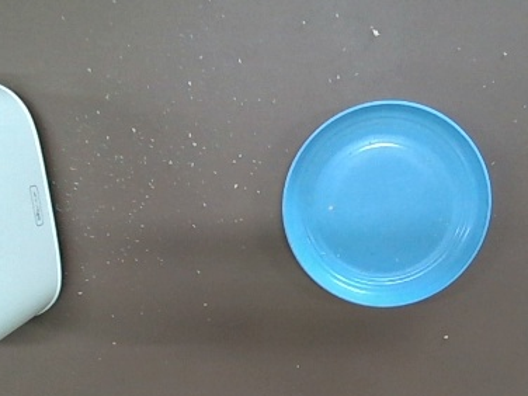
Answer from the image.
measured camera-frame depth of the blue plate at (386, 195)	53 cm
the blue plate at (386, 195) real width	20 cm
